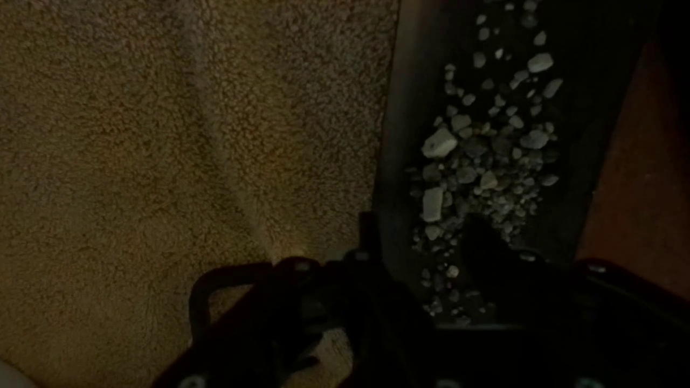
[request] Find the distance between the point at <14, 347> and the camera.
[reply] 0.235 m
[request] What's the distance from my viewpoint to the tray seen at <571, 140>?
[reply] 0.179 m
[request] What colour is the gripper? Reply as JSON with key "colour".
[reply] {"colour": "black"}
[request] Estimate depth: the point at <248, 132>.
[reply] 0.188 m
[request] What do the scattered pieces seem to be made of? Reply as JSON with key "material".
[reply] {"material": "stone"}
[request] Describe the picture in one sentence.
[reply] In dim light, a dark gripper hangs over a dark, flat surface scattered with pale stone-like pieces, next to a fuzzy tan cloth.
